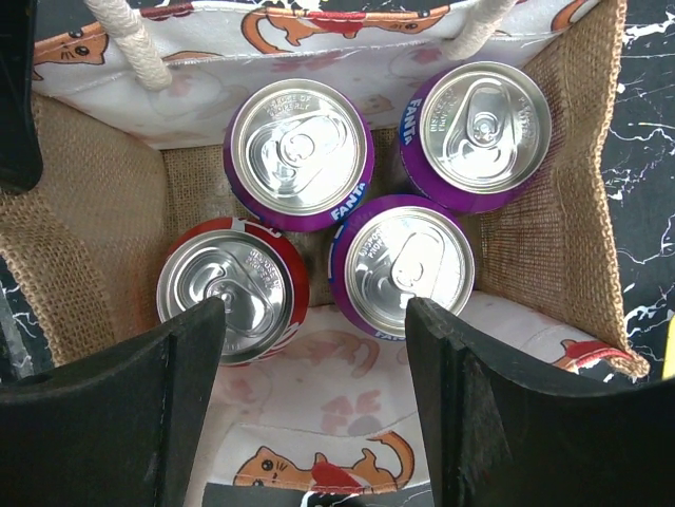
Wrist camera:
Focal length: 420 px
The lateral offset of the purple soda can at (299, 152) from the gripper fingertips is 0.6cm left.
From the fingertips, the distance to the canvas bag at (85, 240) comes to 9.3cm.
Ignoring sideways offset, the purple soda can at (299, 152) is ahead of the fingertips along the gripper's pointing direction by 5.3cm.
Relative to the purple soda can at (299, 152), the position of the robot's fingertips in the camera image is lower.
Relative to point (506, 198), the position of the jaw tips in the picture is lower.
